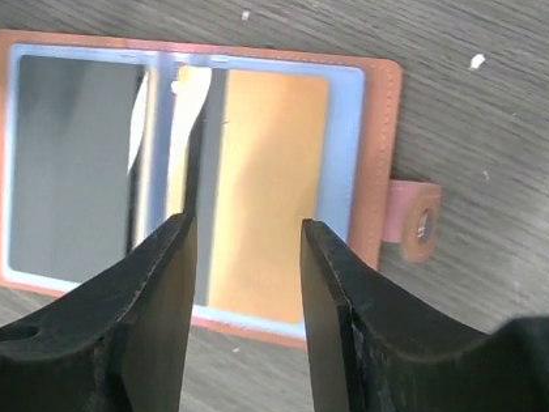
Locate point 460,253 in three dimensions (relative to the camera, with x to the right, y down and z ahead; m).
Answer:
(0.063, 0.016, 0.197)

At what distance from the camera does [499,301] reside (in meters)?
0.20

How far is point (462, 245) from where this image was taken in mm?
196

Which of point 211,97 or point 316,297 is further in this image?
point 211,97

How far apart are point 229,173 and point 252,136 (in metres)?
0.02

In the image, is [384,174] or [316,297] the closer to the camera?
[316,297]

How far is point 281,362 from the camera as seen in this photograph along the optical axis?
21.8cm

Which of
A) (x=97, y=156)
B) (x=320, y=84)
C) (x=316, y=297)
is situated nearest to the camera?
(x=316, y=297)

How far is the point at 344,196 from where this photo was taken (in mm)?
194

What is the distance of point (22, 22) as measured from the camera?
0.716ft

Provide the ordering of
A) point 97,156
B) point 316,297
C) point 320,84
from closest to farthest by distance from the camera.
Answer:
point 316,297 → point 320,84 → point 97,156

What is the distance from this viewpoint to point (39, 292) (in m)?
0.23

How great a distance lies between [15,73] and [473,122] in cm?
17.3

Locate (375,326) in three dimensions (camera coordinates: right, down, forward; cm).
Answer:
(1.4, 1.6, 7.9)

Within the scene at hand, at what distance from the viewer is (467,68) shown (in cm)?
18.6

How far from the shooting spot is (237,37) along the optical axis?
201 mm

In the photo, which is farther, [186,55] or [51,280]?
[51,280]

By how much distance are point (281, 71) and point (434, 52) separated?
5.1 cm

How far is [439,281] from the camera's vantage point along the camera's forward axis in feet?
0.66

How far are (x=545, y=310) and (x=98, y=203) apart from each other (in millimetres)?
162

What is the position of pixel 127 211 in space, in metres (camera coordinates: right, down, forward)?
(-0.055, 0.002, 0.210)

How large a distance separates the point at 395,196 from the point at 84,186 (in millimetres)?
115
